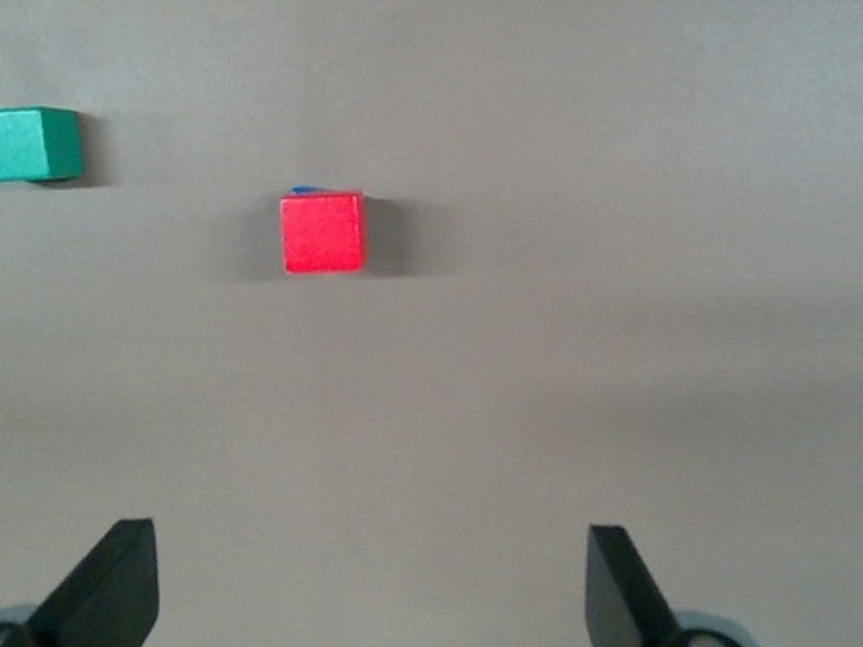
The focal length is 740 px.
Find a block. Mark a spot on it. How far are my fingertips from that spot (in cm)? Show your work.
Where the fingertips would meet: pixel (379, 543), depth ≈ 16.4 cm
Block: pixel (25, 145), depth ≈ 49.6 cm
Ahead = object depth − fingertip depth = 49.6 − 16.4 = 33.2 cm
Right of the fingertips ≈ -26.3 cm
Down from the fingertips ≈ -14.9 cm
Distance = √(ahead² + right² + down²) = √(33.2² + (-26.3)² + (-14.9)²) = 44.9 cm
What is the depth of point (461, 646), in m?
0.608
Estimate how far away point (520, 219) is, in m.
0.555
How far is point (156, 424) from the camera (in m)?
0.581
